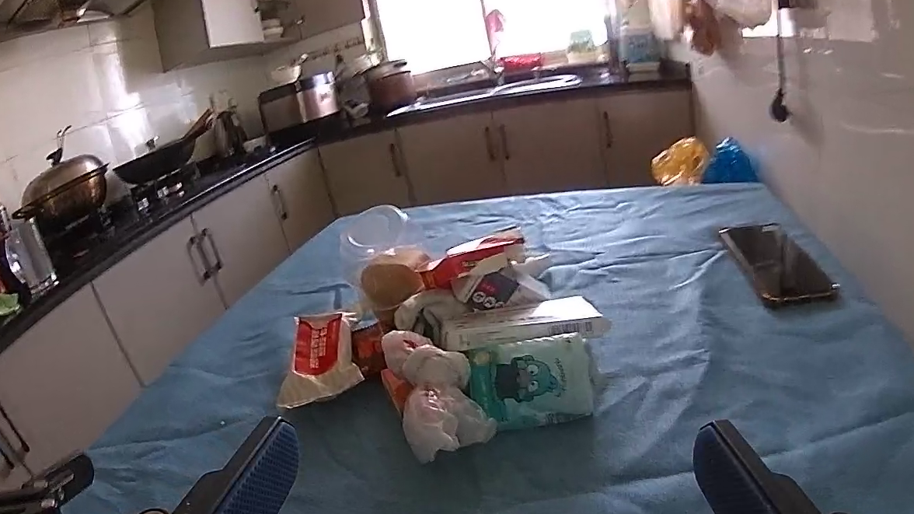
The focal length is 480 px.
Q1. Viewing this photo upside down, on which side of the green tissue pack does the black phone appear: right or left?
A1. left

Q2. Suppose a gust pushed the green tissue pack leftward in the camera's view. Would that bring it nearer to the red-and-white wrapper side to side?
A2. yes

Q3. On which side should I place a label so it sits over the black phone, left or right?
A3. right

Q4. Cropping in from just one edge, from which edge, bottom or top, would the brown bun survive longer than the green tissue pack?
A4. bottom

Q5. Is the red-and-white wrapper's pixel x-coordinate greater than half the image width?
A5. no

